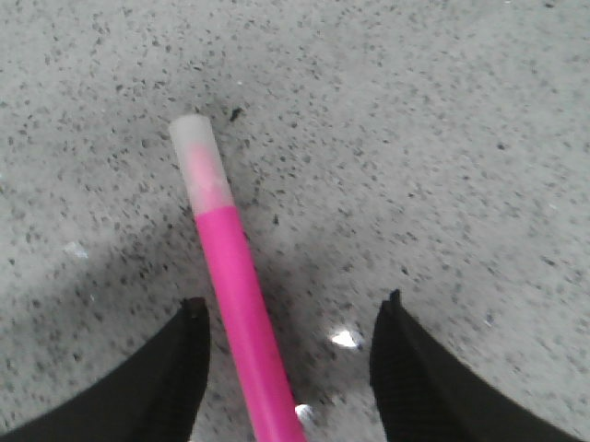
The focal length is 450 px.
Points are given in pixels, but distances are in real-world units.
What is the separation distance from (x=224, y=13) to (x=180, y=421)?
0.503ft

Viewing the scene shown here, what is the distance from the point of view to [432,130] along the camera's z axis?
0.188 metres

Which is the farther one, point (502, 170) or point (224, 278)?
point (502, 170)

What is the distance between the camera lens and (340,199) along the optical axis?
0.178 meters

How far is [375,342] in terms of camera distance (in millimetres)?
113

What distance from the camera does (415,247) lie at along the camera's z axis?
0.179 metres

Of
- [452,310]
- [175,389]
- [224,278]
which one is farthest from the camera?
[452,310]

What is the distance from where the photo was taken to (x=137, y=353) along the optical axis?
0.274 ft

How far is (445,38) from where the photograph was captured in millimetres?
195

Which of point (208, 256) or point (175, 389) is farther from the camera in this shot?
point (208, 256)

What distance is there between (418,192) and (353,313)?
5.5cm

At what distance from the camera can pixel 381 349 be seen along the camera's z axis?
0.107 metres

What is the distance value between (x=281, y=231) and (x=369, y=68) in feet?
0.252

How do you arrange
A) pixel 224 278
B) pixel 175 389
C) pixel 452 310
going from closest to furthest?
pixel 175 389
pixel 224 278
pixel 452 310

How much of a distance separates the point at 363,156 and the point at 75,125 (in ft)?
0.361

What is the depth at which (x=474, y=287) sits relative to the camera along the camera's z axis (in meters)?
0.180

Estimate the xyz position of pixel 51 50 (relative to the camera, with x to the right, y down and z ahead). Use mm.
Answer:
(-92, -57, 173)

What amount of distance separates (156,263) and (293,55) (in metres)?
0.098

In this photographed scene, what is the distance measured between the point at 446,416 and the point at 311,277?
0.341 ft

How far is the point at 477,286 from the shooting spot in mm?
180

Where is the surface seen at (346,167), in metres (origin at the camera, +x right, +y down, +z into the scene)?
(0.020, -0.014, 0.180)

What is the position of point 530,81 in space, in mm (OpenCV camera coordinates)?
(101, -52, 197)
